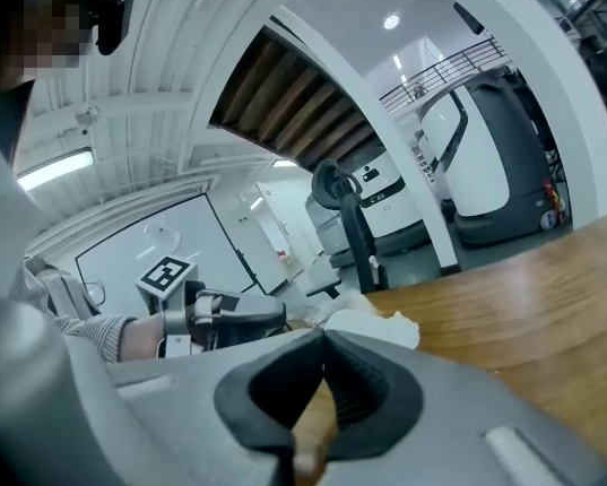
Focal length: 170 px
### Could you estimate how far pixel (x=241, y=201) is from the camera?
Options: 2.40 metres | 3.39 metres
3.39 metres

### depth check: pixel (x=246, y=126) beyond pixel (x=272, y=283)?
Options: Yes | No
No

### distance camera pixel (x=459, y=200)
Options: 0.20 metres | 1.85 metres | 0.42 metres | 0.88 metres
0.88 metres

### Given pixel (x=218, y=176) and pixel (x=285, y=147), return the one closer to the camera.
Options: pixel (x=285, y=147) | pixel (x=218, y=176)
pixel (x=285, y=147)

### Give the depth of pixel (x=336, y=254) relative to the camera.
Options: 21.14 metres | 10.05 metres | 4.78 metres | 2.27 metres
2.27 metres

